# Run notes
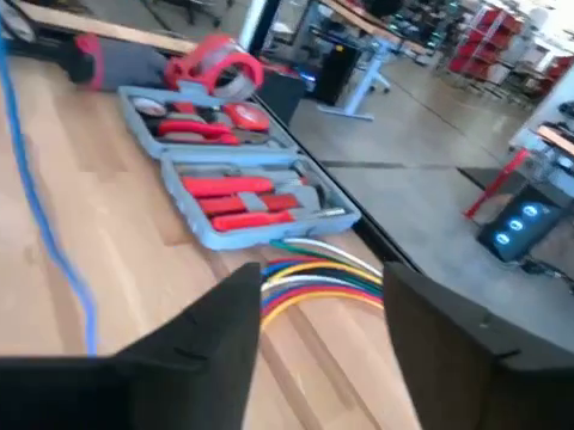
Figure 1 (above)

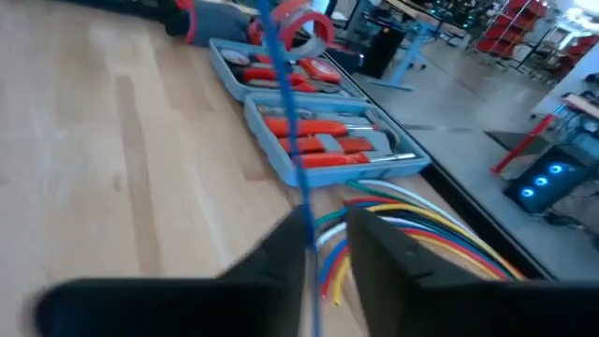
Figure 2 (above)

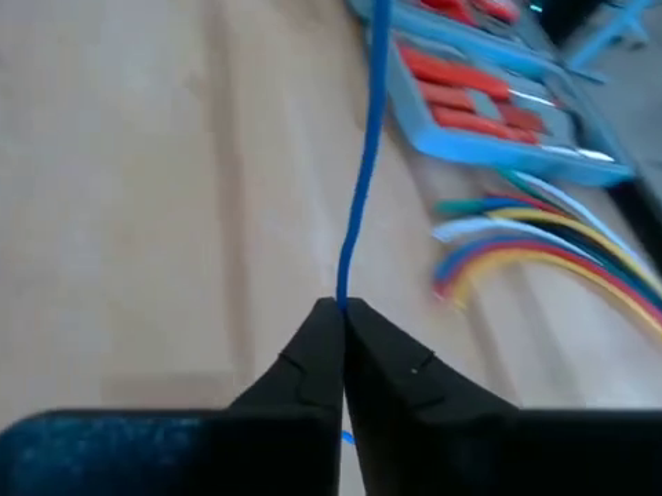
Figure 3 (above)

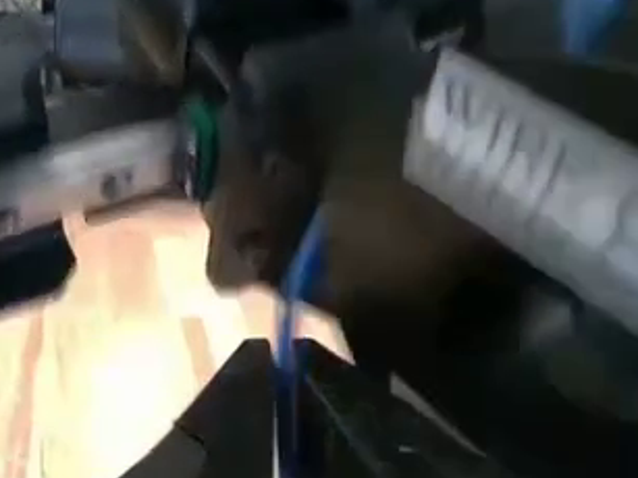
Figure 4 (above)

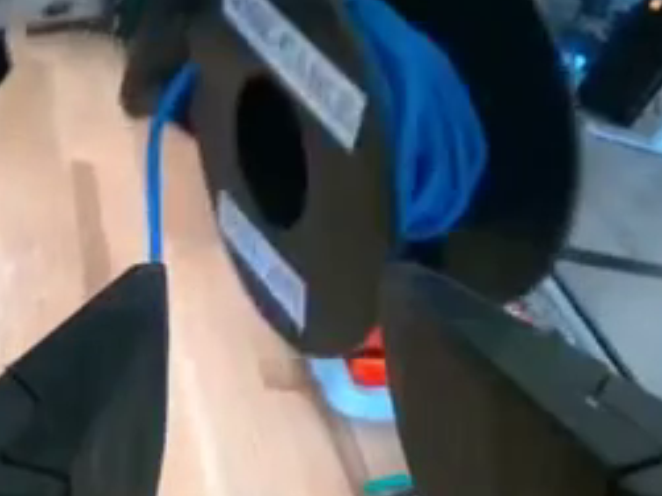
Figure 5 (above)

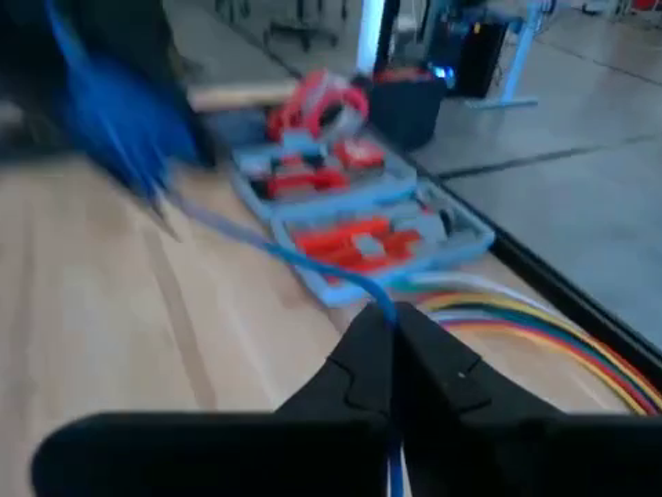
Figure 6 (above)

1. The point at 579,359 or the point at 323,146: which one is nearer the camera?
The point at 579,359.
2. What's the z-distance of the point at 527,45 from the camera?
3092 mm.
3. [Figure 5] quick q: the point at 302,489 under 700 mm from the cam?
Yes.
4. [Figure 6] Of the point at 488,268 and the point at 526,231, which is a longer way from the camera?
The point at 526,231.
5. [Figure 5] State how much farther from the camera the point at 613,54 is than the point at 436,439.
3301 mm.
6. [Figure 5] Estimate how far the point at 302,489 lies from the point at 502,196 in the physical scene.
290 mm.
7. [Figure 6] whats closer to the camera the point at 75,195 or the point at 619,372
The point at 619,372.
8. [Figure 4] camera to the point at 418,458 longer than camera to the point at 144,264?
No.
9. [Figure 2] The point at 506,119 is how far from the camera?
3673 mm.
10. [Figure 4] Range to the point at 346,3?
118 mm.
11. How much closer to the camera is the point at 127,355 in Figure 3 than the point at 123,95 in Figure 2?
137 mm.
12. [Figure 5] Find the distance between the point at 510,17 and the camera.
135 mm.
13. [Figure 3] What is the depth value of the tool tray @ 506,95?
331 mm.
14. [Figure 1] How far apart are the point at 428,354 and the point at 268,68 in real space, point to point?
2169 mm.
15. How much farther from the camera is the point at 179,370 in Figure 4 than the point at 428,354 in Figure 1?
311 mm.
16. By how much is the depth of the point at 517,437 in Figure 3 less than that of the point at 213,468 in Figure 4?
26 mm.
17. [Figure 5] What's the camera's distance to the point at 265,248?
157 mm.
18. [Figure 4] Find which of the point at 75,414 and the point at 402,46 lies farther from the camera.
The point at 75,414.
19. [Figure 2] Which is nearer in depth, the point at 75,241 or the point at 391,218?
The point at 75,241.
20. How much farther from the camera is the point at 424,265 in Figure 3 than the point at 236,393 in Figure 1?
150 mm.
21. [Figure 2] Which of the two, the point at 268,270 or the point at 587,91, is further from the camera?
The point at 587,91.
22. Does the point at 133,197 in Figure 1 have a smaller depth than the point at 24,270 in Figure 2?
No.
